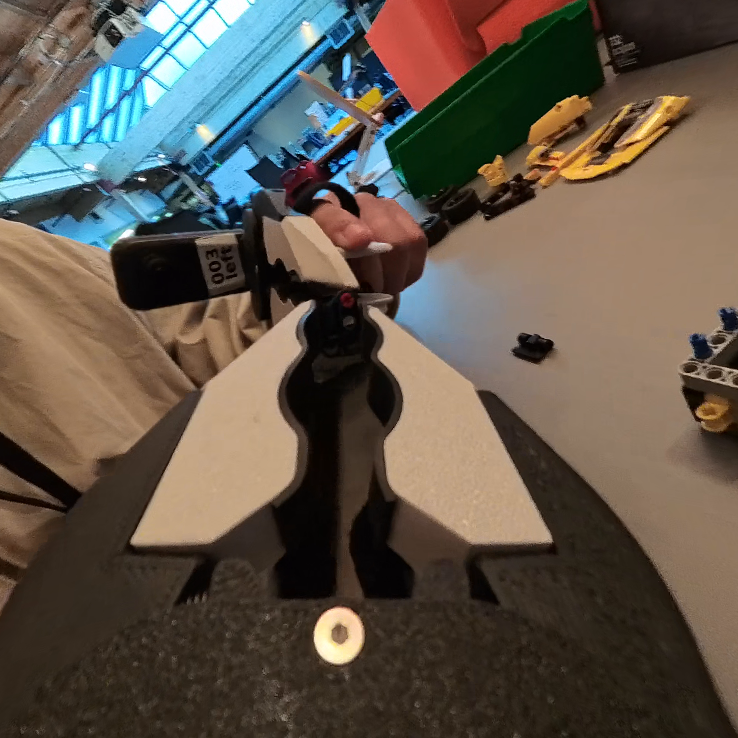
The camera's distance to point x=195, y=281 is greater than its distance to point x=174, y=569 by twenty centimetres.
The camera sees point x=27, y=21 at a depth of three hundred fifty-eight centimetres.
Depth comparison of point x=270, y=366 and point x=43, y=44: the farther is point x=43, y=44.
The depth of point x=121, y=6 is three hundred fifty-five centimetres.
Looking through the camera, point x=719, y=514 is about fifteen centimetres away.
